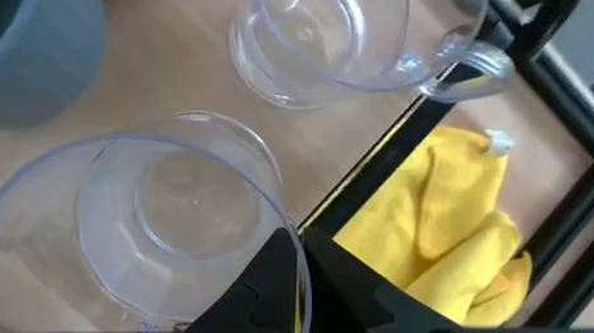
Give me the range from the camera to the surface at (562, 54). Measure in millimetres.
About 399 millimetres from the camera.
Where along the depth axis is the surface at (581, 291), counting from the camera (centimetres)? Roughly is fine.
That's 42 centimetres.
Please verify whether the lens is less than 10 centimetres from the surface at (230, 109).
no
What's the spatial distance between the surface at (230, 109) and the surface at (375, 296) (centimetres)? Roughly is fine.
roughly 16 centimetres
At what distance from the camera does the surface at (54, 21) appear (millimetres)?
It's 108 millimetres away.
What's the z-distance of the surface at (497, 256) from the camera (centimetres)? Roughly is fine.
36 centimetres, roughly.
